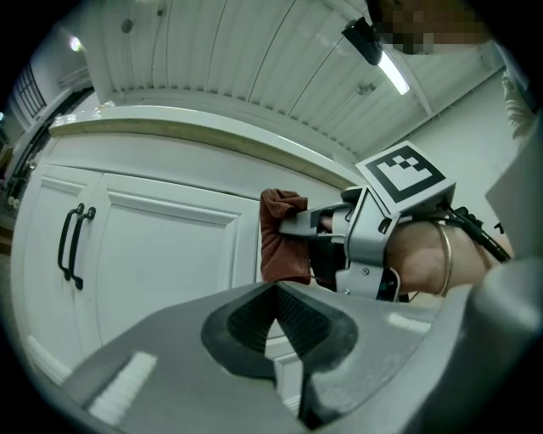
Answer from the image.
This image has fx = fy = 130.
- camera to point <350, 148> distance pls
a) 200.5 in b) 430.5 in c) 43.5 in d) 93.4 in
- d) 93.4 in
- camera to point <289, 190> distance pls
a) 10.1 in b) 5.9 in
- a) 10.1 in
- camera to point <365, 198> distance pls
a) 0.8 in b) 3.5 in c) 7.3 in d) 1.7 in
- b) 3.5 in
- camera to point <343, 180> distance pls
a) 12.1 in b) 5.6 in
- a) 12.1 in
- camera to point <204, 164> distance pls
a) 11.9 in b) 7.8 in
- b) 7.8 in
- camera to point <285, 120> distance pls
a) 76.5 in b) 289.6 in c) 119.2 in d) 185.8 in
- a) 76.5 in
